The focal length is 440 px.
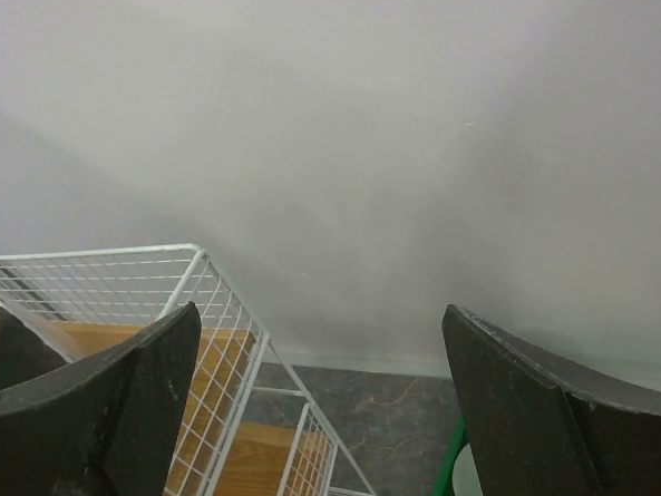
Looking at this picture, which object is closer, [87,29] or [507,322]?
[87,29]

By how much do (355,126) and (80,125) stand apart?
0.329 m

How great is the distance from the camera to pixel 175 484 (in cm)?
20.3

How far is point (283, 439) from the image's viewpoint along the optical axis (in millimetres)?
377

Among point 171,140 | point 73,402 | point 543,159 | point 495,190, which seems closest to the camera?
point 73,402

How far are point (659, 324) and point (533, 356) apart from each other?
0.522m

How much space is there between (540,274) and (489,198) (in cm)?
12.4

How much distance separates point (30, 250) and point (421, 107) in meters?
0.718

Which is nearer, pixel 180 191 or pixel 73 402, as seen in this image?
pixel 73 402

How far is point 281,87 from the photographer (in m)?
0.407

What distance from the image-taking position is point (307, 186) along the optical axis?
48.7 centimetres

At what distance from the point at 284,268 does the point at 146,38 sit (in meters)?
0.317

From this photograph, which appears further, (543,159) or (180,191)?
(180,191)

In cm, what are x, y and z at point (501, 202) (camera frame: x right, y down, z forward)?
(17.0, -4.5, 43.5)

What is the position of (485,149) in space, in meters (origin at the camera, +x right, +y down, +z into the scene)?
(0.141, -0.089, 0.398)

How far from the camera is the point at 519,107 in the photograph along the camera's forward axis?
362 millimetres

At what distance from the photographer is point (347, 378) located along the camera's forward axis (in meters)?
0.692

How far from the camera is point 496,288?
0.524 meters

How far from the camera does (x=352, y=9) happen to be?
0.342 m

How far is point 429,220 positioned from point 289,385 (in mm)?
393

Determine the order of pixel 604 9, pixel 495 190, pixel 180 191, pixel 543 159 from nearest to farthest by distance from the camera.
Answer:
pixel 604 9 → pixel 543 159 → pixel 495 190 → pixel 180 191

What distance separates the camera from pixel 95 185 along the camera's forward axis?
22.67 inches

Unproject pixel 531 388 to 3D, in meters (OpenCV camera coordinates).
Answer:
(0.041, 0.029, 0.088)
